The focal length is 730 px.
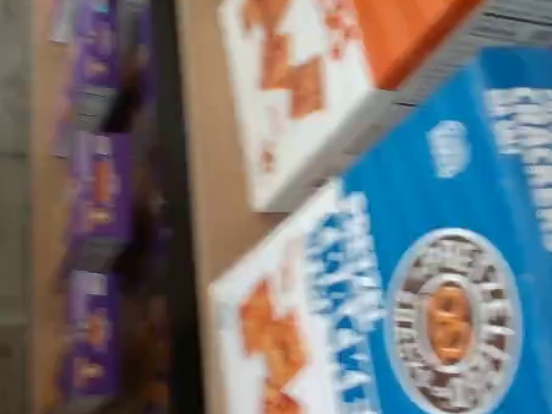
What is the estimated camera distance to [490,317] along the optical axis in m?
0.201

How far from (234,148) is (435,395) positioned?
0.787 feet

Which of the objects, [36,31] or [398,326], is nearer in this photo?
[398,326]

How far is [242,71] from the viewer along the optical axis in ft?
1.413

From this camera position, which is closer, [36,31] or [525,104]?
[525,104]

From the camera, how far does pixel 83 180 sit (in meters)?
0.887

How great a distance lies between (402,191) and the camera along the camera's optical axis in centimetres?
24.2

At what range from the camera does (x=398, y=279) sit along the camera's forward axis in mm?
240

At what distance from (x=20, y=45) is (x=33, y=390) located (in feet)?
1.923

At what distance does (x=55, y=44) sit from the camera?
1.217 meters

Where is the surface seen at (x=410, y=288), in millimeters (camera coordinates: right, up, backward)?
(43, -26, -234)

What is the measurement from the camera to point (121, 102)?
111.5cm

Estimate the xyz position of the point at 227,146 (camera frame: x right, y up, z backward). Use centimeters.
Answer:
(-2.8, 3.5, -42.9)

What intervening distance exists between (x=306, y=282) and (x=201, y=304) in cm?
11.3

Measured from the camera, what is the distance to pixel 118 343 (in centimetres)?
82.4

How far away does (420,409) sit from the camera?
0.225m

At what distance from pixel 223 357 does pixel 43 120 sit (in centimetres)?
86.5

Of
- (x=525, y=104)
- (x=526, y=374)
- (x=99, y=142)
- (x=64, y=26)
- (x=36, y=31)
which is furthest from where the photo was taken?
(x=36, y=31)

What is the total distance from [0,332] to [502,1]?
3.103 feet

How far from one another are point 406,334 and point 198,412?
7.17 inches

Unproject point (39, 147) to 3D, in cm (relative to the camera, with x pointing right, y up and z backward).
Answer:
(-34.8, 8.7, -112.5)

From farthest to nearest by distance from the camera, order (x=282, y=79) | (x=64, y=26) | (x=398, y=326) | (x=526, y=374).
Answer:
(x=64, y=26) → (x=282, y=79) → (x=398, y=326) → (x=526, y=374)
